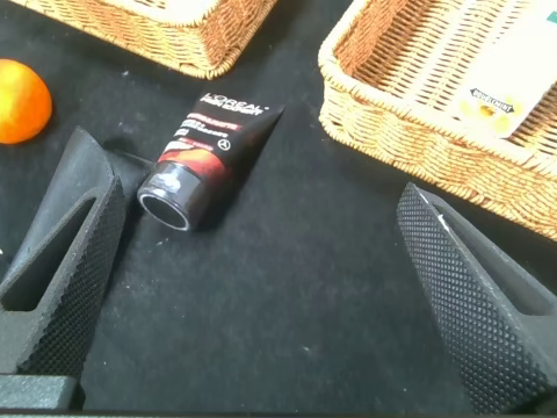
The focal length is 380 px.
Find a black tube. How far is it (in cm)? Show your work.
Location: (201, 157)
Opposite edges: (175, 134), (244, 179)
Size in pixels = sqrt((244 - 175)**2 + (179 - 134)**2) = 82 px
Actual size ~ 6.3 cm
Distance = focal length * actual size / size in pixels = 380 * 6.3 / 82 = 29.2 cm
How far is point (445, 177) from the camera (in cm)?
24.9
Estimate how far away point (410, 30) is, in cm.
30.6
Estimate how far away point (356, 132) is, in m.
0.269
